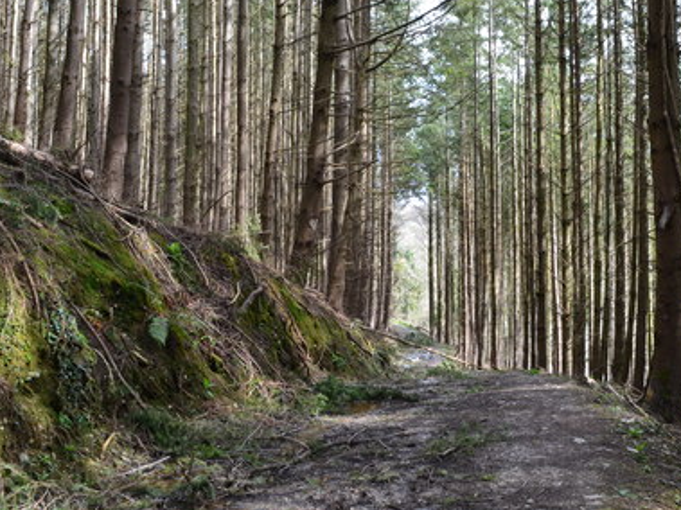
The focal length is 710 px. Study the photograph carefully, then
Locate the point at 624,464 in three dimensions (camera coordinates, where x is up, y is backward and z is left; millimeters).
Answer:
(-989, -3264, -1341)

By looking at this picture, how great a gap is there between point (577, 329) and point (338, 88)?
21.0 feet

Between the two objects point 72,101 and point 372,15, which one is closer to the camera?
point 72,101

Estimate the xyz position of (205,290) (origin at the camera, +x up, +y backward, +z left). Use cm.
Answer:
(-29, -625, 114)

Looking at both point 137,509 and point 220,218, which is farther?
point 220,218

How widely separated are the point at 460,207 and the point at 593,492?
2735 cm

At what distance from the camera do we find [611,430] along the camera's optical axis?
3985 millimetres

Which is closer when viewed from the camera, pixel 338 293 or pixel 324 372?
pixel 324 372

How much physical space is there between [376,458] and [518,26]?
2008 centimetres

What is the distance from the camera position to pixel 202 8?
1483 cm

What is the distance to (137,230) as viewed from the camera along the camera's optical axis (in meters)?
5.65

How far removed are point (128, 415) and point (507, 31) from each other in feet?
69.3

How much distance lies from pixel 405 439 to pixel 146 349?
1756 millimetres

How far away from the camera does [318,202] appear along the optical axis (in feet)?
26.5

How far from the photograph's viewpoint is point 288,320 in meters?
6.90

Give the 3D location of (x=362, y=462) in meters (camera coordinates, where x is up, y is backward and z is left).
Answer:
(-1.11, -3.87, -0.13)

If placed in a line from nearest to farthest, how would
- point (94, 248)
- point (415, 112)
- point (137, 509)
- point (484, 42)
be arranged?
point (137, 509) → point (94, 248) → point (415, 112) → point (484, 42)

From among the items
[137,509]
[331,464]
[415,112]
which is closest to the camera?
[137,509]

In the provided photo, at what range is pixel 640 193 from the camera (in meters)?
11.8

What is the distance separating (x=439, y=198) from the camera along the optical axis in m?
35.0

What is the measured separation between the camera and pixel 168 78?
14.7 m

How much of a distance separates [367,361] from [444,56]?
53.1 ft

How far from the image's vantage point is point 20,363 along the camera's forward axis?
12.3 feet
